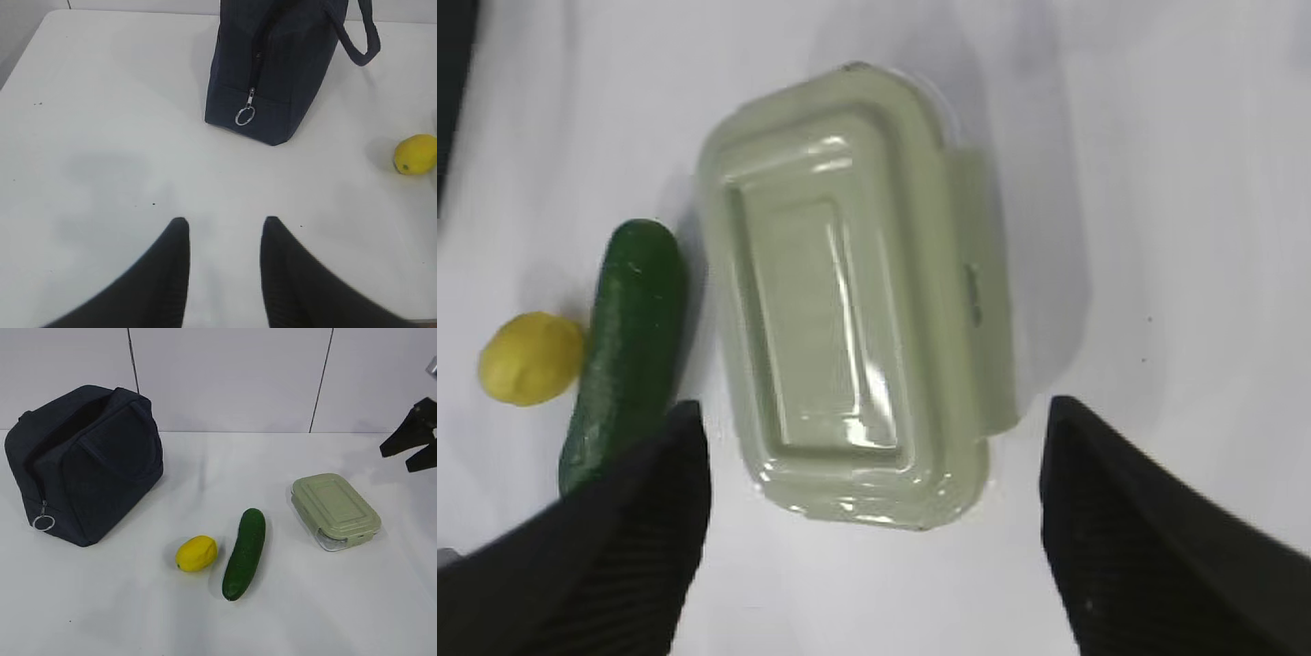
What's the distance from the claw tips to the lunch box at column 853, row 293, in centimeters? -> 10.1
